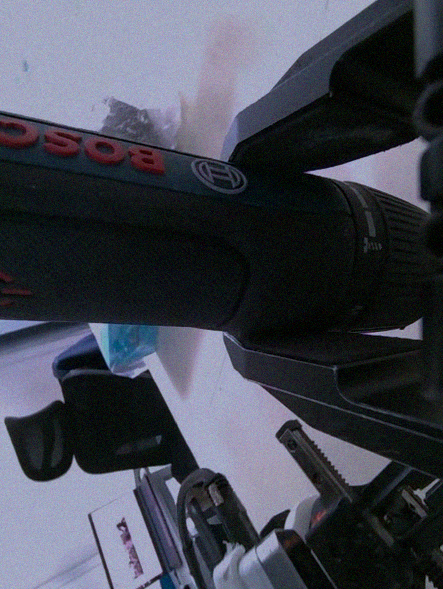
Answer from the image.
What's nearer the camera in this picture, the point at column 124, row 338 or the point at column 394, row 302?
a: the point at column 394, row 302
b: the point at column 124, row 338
a
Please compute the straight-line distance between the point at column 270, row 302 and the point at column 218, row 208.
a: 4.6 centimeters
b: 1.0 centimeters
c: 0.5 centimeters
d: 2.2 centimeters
d
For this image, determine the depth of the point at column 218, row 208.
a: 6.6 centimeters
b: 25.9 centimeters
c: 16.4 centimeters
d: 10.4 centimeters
a
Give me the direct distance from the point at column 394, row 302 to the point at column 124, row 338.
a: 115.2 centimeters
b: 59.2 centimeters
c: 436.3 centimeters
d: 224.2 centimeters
b
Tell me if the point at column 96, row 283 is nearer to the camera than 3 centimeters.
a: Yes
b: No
b
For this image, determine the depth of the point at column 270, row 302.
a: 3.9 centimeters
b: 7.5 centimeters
b
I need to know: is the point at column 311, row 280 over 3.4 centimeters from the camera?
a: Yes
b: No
a
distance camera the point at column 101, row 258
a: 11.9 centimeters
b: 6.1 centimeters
b
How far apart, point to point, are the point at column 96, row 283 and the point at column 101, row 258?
0.5 centimeters
